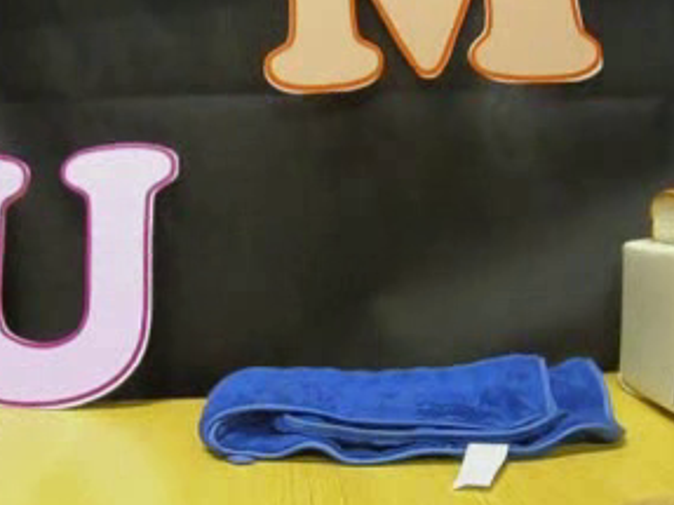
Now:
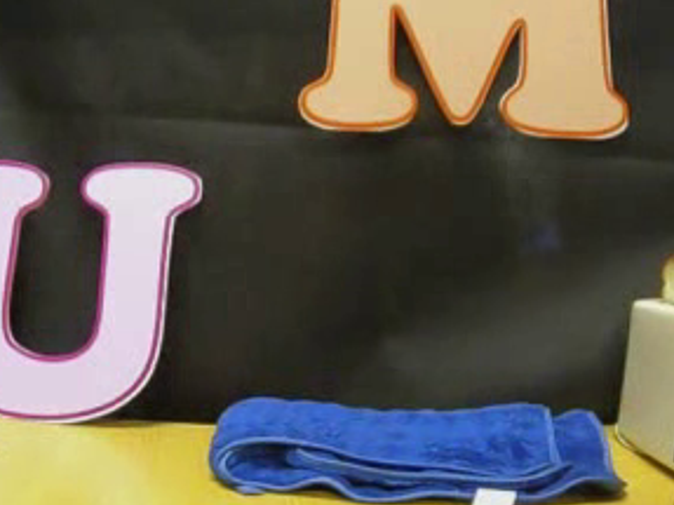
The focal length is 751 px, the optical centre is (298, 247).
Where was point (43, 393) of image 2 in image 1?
[39, 380]
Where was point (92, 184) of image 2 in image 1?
[71, 169]
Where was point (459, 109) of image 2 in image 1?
[427, 62]
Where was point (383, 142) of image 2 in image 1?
[354, 102]
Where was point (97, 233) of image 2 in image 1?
[80, 218]
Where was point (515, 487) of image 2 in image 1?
[507, 440]
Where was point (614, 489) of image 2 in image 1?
[611, 436]
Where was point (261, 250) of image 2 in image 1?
[242, 219]
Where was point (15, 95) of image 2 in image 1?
out of view
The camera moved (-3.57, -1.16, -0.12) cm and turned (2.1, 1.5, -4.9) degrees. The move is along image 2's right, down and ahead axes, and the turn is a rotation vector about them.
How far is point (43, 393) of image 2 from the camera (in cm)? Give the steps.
In image 1: (39, 380)
Lens distortion: too large to triangulate
Depth by eye ≈ 69.1 cm
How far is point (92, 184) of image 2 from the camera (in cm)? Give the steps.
In image 1: (71, 169)
Lens distortion: too large to triangulate
Depth by eye ≈ 73.0 cm
